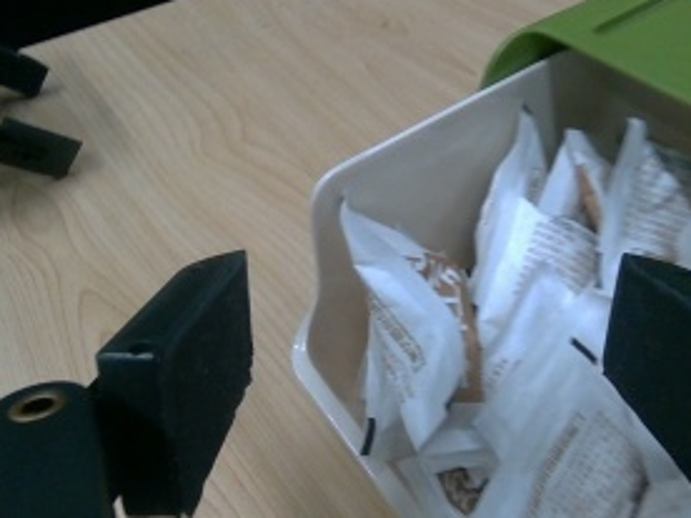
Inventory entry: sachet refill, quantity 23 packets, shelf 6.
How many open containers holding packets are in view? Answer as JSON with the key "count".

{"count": 1}

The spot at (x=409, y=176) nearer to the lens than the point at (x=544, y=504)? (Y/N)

N

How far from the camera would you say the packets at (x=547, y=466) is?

0.136 metres

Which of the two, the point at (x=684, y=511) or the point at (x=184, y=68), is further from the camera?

the point at (x=184, y=68)

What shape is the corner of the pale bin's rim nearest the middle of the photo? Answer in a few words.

Rounded, not sharp

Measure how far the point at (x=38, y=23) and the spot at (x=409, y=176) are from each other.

0.531 metres

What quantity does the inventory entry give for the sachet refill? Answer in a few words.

23 packets

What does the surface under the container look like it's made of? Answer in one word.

Wood

